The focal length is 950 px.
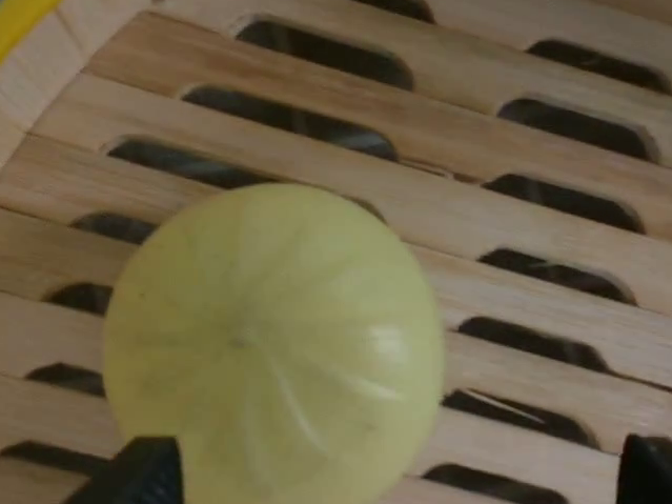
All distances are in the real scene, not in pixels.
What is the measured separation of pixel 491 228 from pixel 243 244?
0.06 m

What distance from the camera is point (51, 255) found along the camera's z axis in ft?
0.58

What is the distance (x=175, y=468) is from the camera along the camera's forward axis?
0.11 metres

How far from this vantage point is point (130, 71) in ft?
0.60

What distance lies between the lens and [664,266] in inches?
7.42

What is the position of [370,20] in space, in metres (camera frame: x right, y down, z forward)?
(0.007, -0.047, 0.191)

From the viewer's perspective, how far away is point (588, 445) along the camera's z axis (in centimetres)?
18.2

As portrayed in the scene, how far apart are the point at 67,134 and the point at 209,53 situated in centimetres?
3.1

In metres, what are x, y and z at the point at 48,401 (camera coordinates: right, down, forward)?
(-0.051, 0.027, 0.171)

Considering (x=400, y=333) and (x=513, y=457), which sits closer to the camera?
(x=400, y=333)

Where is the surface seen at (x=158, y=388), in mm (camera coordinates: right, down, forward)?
(-26, 20, 142)

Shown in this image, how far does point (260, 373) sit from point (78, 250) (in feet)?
0.18

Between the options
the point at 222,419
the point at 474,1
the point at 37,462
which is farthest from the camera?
the point at 474,1

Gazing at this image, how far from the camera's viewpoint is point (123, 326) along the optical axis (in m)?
0.15

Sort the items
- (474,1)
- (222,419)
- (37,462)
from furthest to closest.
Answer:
(474,1), (37,462), (222,419)

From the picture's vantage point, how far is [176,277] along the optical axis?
14.3 cm

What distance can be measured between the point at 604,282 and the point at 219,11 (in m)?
0.09

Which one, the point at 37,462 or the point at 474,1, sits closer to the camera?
the point at 37,462

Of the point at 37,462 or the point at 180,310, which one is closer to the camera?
the point at 180,310

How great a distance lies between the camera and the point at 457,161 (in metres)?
0.19

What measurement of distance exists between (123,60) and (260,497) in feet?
0.29

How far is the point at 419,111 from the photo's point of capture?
19.1 centimetres

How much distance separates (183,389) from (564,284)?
0.273ft
